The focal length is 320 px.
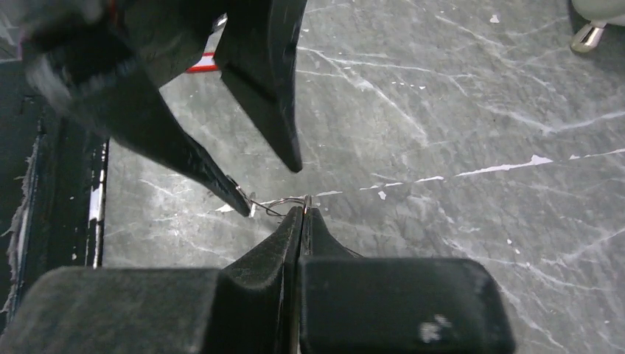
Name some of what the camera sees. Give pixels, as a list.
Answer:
- keyring wire (284, 203)

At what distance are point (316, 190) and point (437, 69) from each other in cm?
19.1

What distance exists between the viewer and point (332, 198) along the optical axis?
0.977 feet

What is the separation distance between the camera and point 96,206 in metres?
0.290

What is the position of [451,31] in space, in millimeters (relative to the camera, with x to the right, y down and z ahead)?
(153, -166, 365)

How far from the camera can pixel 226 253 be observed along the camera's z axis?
0.280 meters

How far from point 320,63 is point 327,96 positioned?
0.138ft

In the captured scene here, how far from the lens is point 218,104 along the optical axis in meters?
0.328

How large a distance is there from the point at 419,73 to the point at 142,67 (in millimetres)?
312

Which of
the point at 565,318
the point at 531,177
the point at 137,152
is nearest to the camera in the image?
the point at 137,152

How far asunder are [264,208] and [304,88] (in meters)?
0.134

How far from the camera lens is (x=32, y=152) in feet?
0.984

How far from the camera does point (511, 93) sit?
0.340 m

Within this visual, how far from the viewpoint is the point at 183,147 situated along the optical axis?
12.0 centimetres

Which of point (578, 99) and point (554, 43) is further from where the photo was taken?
point (554, 43)

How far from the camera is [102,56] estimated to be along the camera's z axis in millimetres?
81

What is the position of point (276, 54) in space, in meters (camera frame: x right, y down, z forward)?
(-0.016, -0.048, 0.126)

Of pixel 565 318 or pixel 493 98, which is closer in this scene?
pixel 565 318
